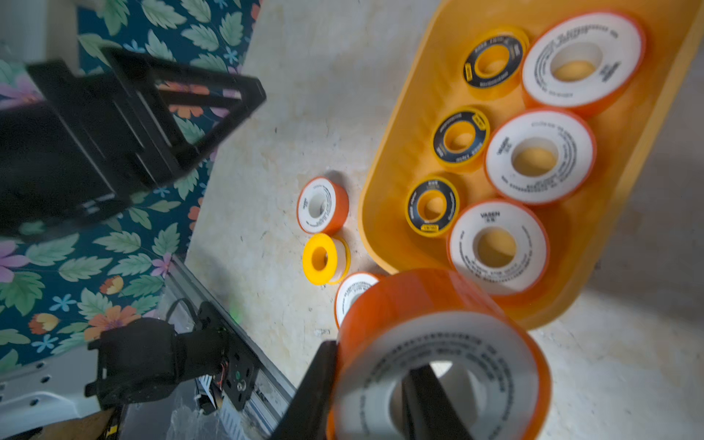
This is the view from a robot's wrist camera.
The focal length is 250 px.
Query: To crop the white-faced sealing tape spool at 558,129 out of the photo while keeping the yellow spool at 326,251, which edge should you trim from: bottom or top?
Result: Top.
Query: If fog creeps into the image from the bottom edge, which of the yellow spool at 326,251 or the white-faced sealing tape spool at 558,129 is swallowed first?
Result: The yellow spool.
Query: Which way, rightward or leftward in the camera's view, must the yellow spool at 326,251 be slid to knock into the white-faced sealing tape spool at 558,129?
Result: Rightward.
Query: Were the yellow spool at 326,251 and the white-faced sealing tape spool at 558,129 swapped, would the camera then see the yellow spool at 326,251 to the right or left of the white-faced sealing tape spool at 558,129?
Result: Right.
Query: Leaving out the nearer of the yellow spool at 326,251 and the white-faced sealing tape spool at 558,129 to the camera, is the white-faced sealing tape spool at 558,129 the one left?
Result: No.
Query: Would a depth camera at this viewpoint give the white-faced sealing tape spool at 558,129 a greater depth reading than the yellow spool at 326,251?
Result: No.
